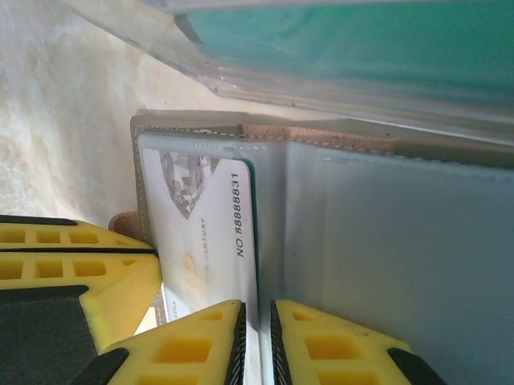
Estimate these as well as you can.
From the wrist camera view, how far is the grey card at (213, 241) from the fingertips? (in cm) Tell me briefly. That's about 2.6 cm.
